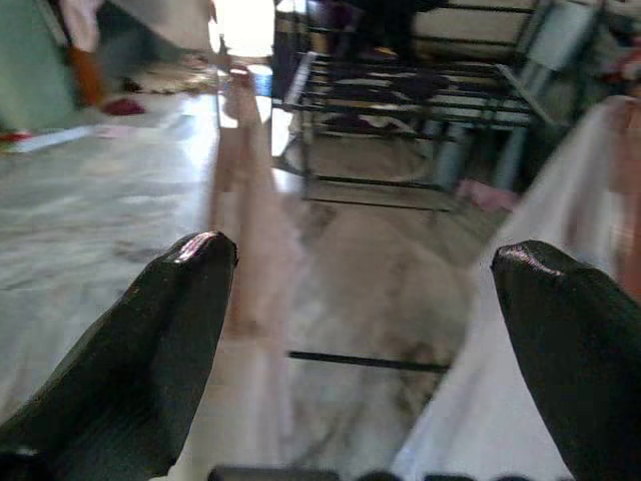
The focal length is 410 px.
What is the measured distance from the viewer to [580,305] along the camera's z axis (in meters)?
0.071

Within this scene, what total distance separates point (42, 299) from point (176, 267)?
3.855 feet

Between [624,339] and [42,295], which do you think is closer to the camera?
[624,339]

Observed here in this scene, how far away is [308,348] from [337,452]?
0.755 ft

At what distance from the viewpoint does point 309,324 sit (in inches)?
39.67

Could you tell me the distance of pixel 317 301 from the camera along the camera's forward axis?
106.3cm

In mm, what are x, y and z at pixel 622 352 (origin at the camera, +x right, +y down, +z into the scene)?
(47, 18, 63)

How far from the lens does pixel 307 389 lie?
891 mm

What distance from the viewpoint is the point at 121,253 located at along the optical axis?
1.174m

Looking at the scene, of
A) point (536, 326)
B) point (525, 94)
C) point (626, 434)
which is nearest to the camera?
point (626, 434)

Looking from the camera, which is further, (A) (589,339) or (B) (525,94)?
(B) (525,94)

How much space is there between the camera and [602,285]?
74mm

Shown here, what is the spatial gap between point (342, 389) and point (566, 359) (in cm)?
87.8

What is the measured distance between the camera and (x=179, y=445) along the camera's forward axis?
0.073m

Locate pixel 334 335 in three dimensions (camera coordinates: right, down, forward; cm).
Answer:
(3.9, 23.8, 98.6)

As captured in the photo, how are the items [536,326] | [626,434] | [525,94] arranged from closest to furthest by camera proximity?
1. [626,434]
2. [536,326]
3. [525,94]

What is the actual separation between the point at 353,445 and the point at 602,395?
0.855 m

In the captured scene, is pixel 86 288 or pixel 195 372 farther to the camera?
pixel 86 288

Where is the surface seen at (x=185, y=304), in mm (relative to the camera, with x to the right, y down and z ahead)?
(-23, 12, 71)

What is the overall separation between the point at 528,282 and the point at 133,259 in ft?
3.973

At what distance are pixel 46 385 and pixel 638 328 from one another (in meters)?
0.089

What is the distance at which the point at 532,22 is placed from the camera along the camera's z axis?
0.895 m

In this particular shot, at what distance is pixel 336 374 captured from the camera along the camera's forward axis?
91.6 cm
